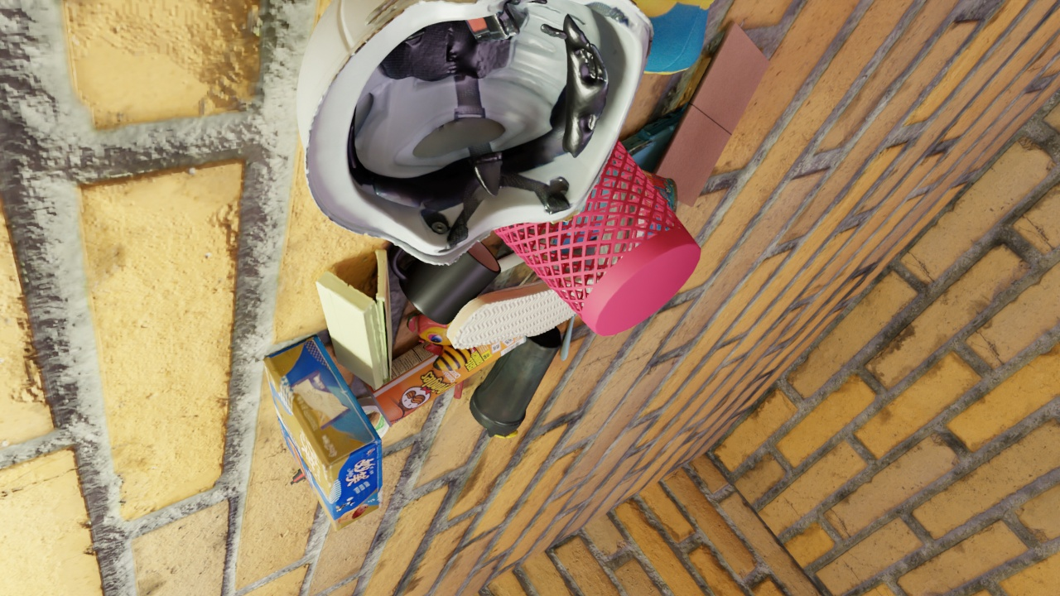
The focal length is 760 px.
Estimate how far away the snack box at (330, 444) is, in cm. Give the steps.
Edges: (280, 349), (372, 510)
Actual size across the view ≈ 21.9 cm
Apparent size = sqrt((372 - 280)^2 + (510 - 349)^2) = 185 px
Distance = focal length * actual size / apparent size = 760 * 21.9 / 185 = 90.0 cm
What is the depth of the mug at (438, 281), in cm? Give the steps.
Edges: (390, 267), (500, 268)
Actual size across the view ≈ 12.3 cm
Apparent size = sqrt((500 - 390)^2 + (268 - 267)^2) = 110 px
Distance = focal length * actual size / apparent size = 760 * 12.3 / 110 = 85.0 cm
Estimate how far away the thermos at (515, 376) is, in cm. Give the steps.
Edges: (556, 328), (501, 436)
Actual size across the view ≈ 19.6 cm
Apparent size = sqrt((556 - 501)^2 + (436 - 328)^2) = 121 px
Distance = focal length * actual size / apparent size = 760 * 19.6 / 121 = 123.1 cm
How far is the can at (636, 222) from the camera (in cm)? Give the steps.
Edges: (610, 158), (610, 267)
Actual size across the view ≈ 12.5 cm
Apparent size = 267 - 158 = 109 px
Distance = focal length * actual size / apparent size = 760 * 12.5 / 109 = 87.2 cm
